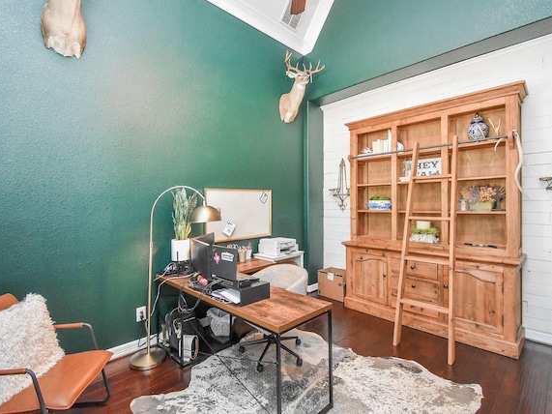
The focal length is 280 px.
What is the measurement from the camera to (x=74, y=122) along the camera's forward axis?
233 centimetres

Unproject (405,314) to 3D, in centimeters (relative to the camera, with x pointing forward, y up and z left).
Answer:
(324, -124, -149)

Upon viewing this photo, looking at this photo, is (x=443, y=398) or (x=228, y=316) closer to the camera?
(x=443, y=398)

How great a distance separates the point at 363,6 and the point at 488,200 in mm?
2828

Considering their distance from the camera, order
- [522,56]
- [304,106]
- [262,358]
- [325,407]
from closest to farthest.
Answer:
[325,407], [262,358], [522,56], [304,106]

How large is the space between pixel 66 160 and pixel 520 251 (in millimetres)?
4340

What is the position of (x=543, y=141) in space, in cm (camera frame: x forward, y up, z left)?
(280, 65, -265)

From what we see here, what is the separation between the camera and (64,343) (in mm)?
2298

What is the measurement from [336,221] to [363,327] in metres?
1.75

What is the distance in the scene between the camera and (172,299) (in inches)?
116

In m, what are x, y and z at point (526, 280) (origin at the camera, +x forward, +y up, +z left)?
(2.93, -0.77, -2.60)

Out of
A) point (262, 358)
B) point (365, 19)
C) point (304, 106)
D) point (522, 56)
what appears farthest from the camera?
point (304, 106)

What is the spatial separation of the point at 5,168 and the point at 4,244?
22.0 inches

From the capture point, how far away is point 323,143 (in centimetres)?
469

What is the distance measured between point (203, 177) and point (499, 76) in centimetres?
344

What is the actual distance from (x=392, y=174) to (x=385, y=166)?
454 mm

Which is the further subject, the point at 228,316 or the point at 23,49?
the point at 228,316

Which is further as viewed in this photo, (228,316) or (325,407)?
(228,316)

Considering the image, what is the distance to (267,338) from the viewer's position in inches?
102

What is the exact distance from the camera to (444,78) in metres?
3.45

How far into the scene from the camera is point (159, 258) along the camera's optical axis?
287cm

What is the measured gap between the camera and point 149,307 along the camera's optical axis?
253 centimetres

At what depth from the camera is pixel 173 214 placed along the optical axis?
2959 mm
